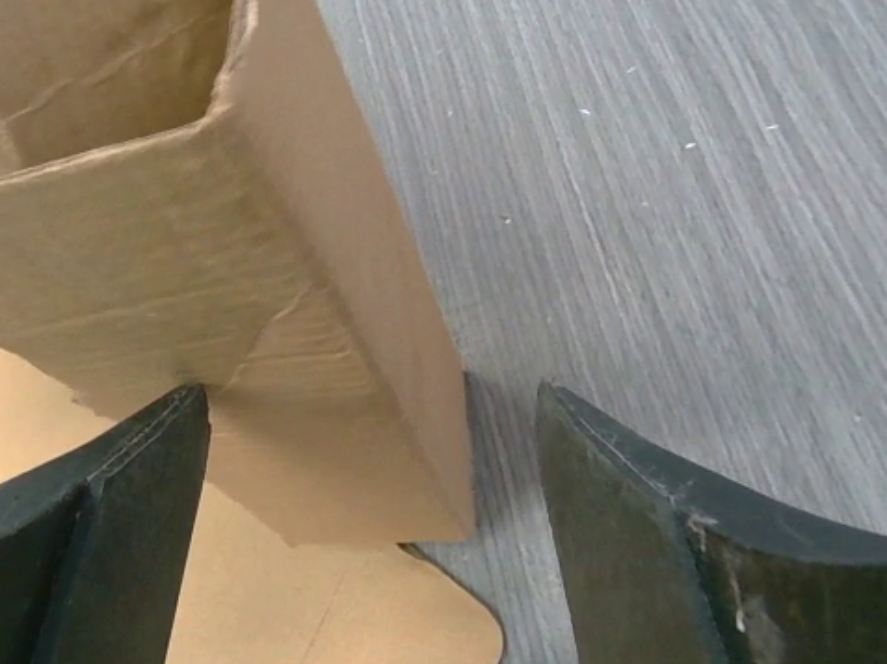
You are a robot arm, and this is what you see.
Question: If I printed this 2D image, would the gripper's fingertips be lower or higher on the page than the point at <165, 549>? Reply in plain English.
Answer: In the 2D image, the gripper's fingertips appear higher than the point at <165, 549>.

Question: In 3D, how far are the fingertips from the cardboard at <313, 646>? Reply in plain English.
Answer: 136 mm, roughly.

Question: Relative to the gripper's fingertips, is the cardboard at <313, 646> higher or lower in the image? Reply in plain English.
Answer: The cardboard at <313, 646> is lower in the image.

